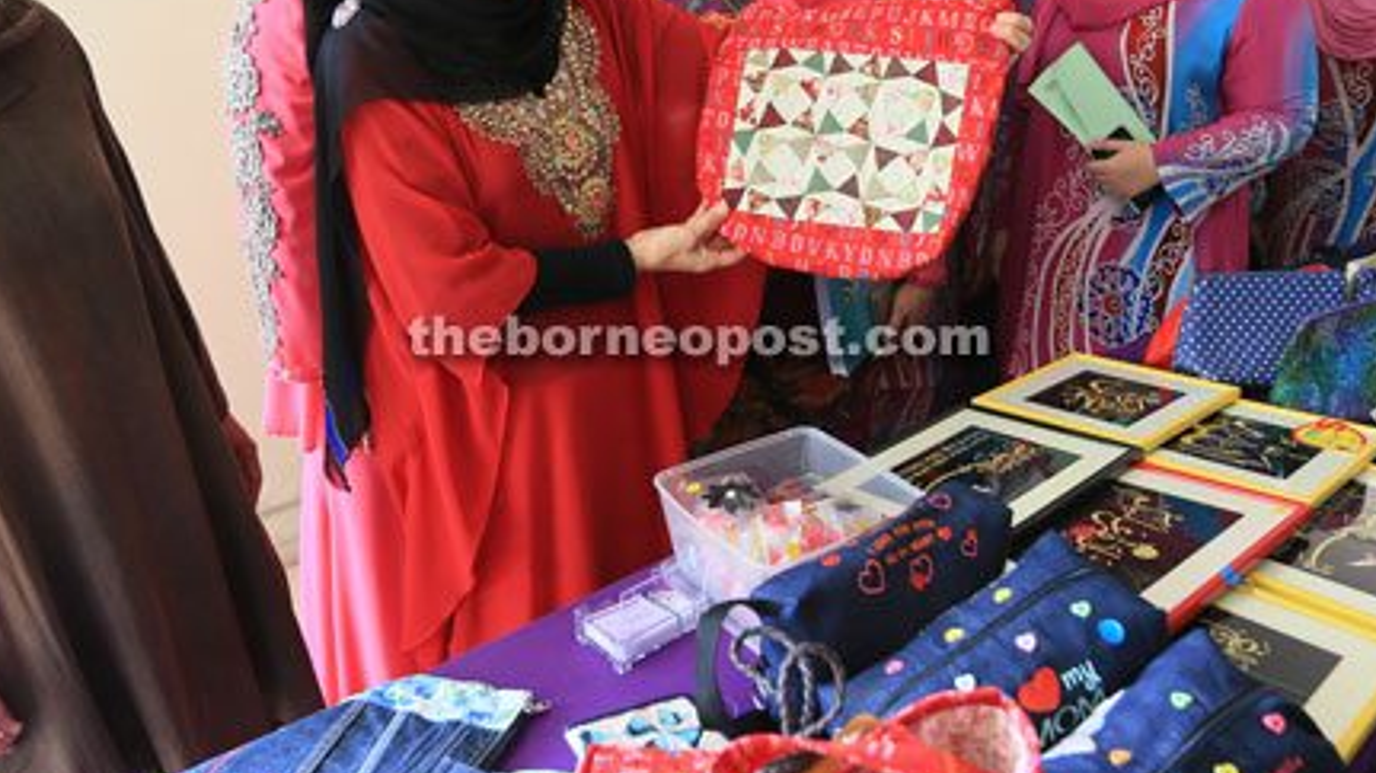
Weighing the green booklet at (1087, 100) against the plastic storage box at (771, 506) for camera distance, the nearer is the plastic storage box.
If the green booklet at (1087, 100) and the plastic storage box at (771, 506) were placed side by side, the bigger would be the plastic storage box.
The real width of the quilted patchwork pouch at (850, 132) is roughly 0.35 m.
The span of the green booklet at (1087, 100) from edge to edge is 0.10 m.
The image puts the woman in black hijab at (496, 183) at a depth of 1.35 m.
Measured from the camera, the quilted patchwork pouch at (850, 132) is 1.44 m away.
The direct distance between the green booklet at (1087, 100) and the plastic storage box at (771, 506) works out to 0.96 m.
